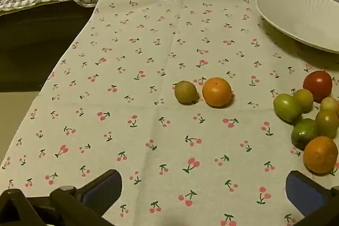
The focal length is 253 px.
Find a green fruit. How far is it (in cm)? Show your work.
Pixel: (186, 92)
Edges: (181, 81), (191, 104)
Size in pixels = sqrt((191 - 181)**2 + (104 - 81)**2) = 25 px
Real size ~ 3.1 cm
Distance = focal length * real size / size in pixels = 253 * 3.1 / 25 = 31.4 cm
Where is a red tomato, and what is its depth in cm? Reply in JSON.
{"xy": [318, 84], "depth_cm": 28.9}
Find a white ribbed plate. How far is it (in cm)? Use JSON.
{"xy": [336, 4], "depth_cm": 42.2}
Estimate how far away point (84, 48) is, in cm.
38.7
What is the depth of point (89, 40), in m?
0.404
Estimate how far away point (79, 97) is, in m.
0.315
